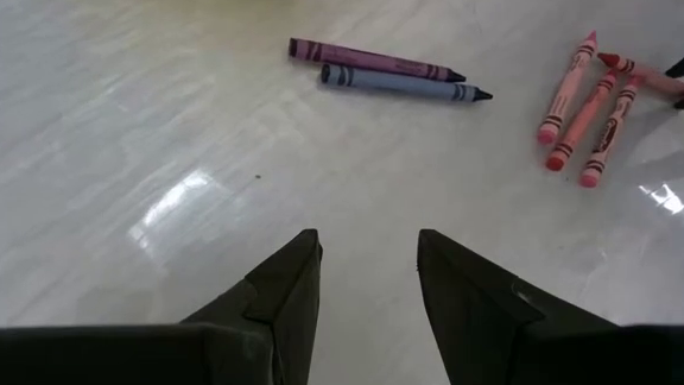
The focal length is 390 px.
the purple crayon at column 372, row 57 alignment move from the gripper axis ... right: 0.3 inches, then up: 1.9 inches
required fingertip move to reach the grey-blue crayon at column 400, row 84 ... right: 0.9 inches, then up: 1.4 inches, then forward: 3.7 inches
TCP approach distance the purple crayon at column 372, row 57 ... 3.8 inches
